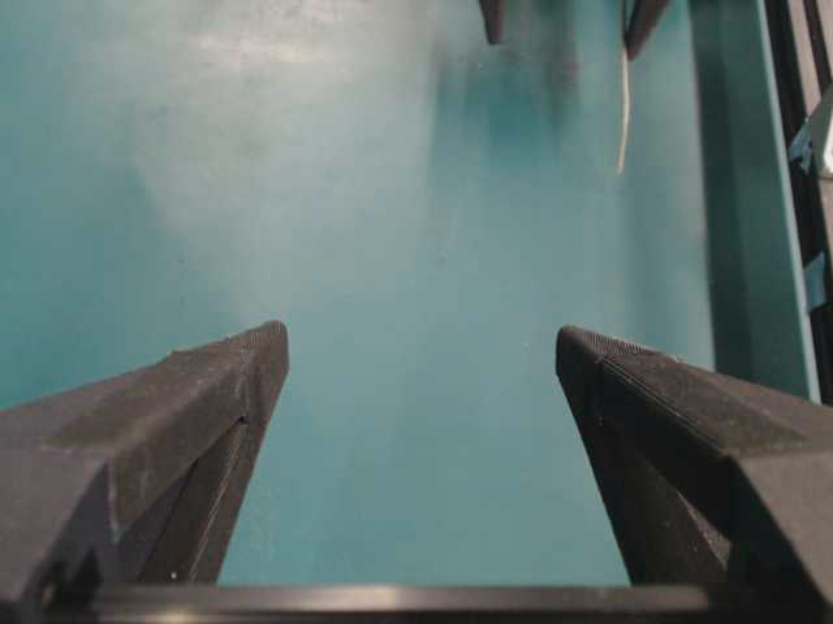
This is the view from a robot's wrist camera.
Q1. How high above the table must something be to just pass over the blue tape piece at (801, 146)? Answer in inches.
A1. It reaches 1.4 inches.

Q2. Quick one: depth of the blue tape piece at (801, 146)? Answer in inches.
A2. About 12.1 inches.

